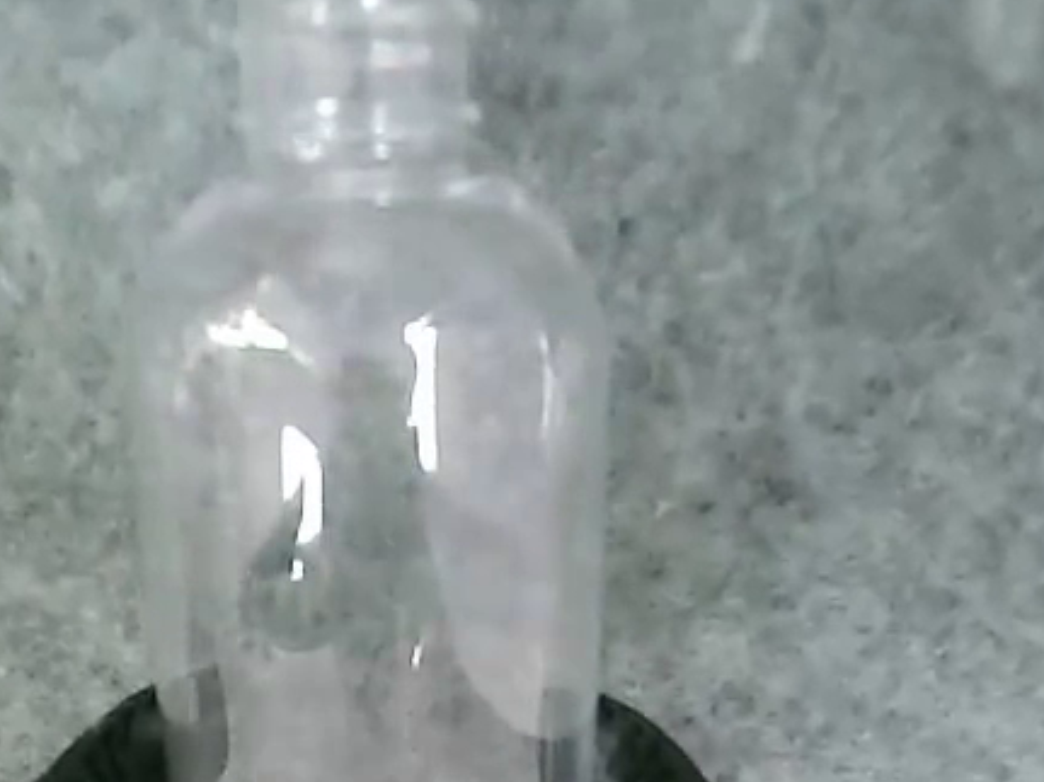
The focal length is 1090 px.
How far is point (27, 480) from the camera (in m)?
0.12
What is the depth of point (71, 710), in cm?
12.8
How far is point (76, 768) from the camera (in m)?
0.11
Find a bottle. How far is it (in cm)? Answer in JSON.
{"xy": [374, 349], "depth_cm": 10.5}
